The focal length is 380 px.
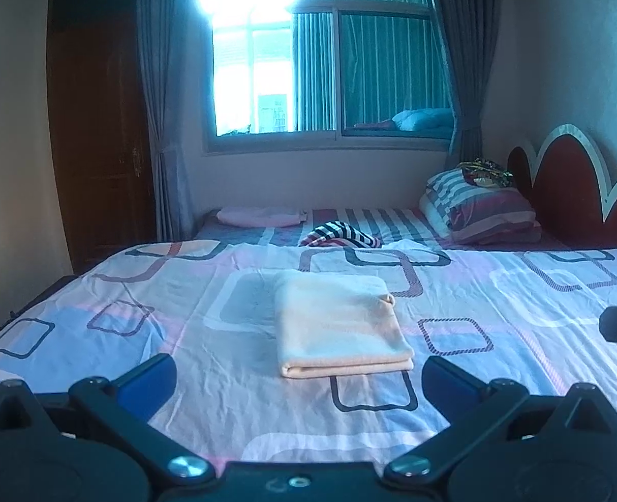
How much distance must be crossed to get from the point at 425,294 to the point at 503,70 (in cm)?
217.1

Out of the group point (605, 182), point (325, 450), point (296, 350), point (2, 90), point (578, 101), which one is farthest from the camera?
point (2, 90)

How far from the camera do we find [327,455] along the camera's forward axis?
34.3 cm

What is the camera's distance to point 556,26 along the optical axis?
1523 mm

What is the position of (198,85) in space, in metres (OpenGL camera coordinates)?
(-0.706, 1.077, -2.220)

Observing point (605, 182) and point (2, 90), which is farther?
point (2, 90)

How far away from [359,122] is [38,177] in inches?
90.99

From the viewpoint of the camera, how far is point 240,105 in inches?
95.50

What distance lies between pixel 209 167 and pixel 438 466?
2.455 metres

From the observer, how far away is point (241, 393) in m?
0.459

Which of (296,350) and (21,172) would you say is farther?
(21,172)

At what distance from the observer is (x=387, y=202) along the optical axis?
241.1 cm

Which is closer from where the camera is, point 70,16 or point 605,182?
point 605,182

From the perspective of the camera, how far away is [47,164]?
2.259 metres

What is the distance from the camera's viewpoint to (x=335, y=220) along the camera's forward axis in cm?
219.5

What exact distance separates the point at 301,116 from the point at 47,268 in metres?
2.134

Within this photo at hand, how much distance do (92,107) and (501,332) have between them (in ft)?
8.732

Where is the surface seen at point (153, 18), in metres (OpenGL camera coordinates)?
(-0.951, 1.460, -1.891)

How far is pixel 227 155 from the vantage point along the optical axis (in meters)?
2.337

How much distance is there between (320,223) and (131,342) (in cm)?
166.4

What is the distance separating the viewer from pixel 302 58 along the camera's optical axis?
228.2 cm

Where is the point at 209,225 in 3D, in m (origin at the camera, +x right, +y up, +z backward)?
(-0.574, 0.148, -2.138)

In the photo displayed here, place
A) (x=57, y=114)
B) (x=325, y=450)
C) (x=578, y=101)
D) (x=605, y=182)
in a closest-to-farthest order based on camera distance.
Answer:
(x=325, y=450) → (x=605, y=182) → (x=578, y=101) → (x=57, y=114)
